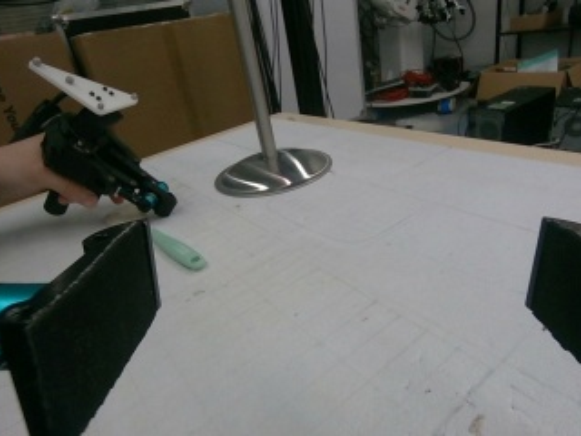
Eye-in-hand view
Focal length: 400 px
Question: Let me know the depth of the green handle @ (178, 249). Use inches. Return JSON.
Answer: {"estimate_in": 13.7}

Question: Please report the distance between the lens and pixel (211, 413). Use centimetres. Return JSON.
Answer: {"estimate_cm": 19.8}

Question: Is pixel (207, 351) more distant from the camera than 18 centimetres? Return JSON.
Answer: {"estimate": true}

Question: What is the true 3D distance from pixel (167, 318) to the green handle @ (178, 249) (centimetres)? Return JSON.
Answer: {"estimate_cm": 8.7}

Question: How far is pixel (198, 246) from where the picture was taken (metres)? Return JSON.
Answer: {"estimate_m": 0.362}

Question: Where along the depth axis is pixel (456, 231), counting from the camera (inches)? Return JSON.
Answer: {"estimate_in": 11.9}

